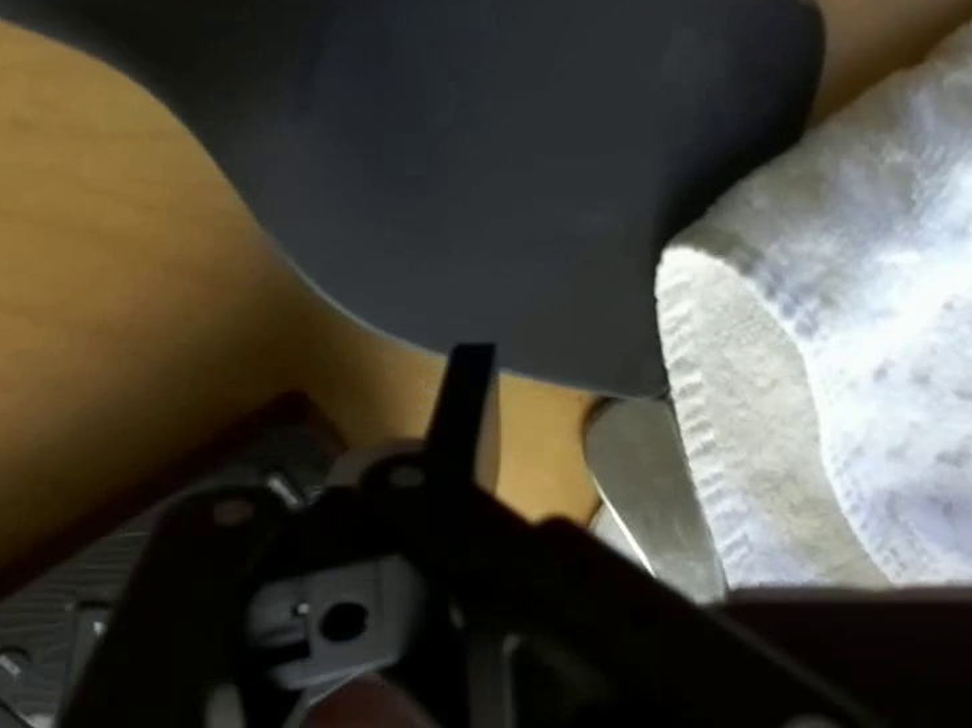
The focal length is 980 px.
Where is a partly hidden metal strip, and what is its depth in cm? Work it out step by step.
Pixel: (652, 474)
Edges: (611, 515), (695, 488)
Size in the image = sqrt((695 - 611)^2 + (515 - 488)^2) = 88 px
Physical size: about 2.0 cm
Depth = focal length * physical size / size in the image = 980 * 2.0 / 88 = 22.3 cm
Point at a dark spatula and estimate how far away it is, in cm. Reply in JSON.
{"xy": [507, 130], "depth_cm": 16.9}
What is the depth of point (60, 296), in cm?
18.2
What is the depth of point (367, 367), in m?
0.202
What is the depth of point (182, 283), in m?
0.187
